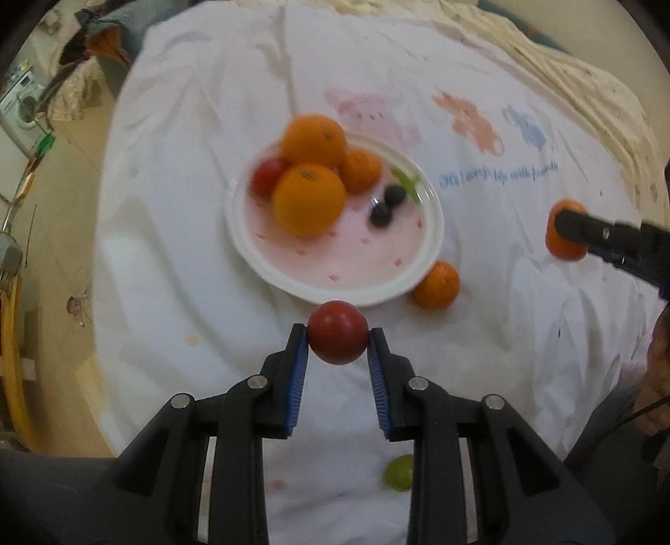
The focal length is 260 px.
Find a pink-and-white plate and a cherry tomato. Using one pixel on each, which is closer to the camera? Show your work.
Pink-and-white plate: pixel (359, 263), depth ≈ 22.4 cm
Cherry tomato: pixel (336, 328), depth ≈ 10.8 cm
Depths: 10.8 < 22.4
Closer to the camera: cherry tomato
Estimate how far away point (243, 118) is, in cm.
25.7
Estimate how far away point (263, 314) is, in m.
0.19
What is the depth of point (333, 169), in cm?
23.2
